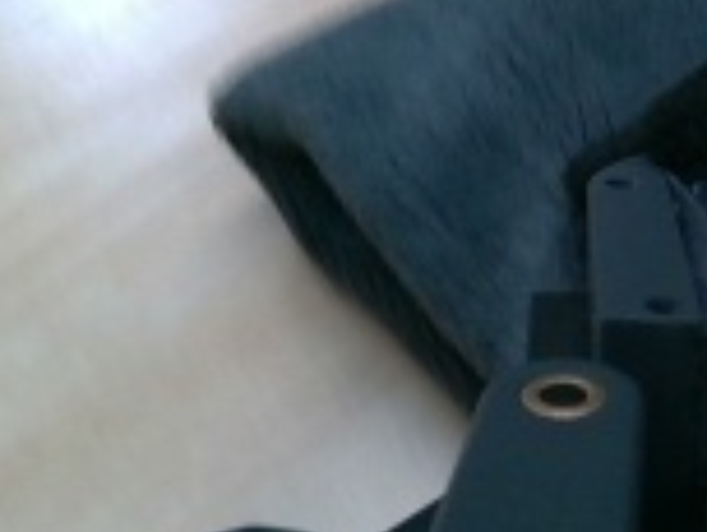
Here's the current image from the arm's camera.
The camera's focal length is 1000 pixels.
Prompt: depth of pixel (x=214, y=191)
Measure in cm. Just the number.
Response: 17.3

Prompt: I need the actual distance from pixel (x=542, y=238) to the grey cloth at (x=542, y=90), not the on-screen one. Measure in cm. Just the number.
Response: 3.0

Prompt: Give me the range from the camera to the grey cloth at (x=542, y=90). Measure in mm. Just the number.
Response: 143

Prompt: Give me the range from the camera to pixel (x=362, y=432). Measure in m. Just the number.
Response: 0.144

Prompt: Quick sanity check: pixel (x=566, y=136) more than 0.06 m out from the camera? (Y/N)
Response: Y

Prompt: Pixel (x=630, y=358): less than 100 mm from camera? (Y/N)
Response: Y

